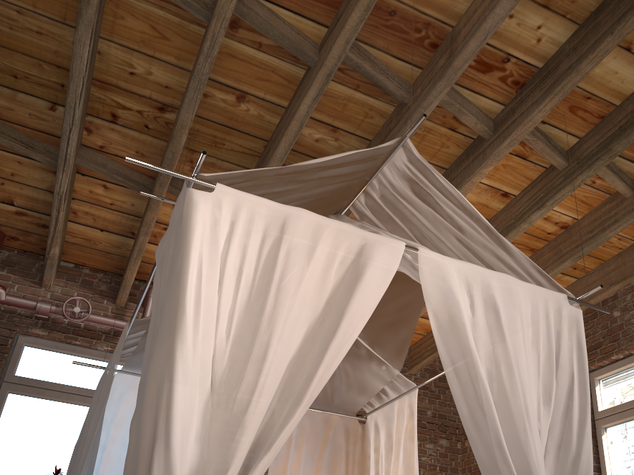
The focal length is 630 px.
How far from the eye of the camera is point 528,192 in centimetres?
433

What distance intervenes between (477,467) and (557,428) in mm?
3789

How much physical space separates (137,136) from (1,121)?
843mm

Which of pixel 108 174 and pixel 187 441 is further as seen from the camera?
pixel 108 174

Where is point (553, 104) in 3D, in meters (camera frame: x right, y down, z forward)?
(1.29, -0.73, 3.42)

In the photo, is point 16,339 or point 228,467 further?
point 16,339

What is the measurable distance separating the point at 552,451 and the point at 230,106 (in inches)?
107

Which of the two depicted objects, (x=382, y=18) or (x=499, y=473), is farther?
(x=382, y=18)

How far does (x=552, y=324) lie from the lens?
104 inches

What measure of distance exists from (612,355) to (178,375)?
3972mm

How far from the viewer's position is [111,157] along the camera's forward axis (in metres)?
4.47

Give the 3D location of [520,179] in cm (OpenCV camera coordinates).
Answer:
(141, -40, 432)

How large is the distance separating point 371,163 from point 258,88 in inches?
48.1

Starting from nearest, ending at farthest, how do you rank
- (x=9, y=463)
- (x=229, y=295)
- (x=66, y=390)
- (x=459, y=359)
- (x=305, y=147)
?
(x=229, y=295), (x=459, y=359), (x=305, y=147), (x=9, y=463), (x=66, y=390)

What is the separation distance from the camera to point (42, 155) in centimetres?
436

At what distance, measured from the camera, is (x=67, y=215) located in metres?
4.95

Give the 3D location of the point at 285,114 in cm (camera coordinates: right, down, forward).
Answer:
(-19, -74, 391)

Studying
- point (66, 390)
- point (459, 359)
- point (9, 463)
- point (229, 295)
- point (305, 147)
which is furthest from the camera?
point (66, 390)

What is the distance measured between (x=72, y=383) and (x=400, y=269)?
3153 millimetres

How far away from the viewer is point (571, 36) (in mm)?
3363

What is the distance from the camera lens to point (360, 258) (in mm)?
2403

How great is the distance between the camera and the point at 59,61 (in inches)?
151

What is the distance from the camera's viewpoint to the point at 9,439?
193 inches
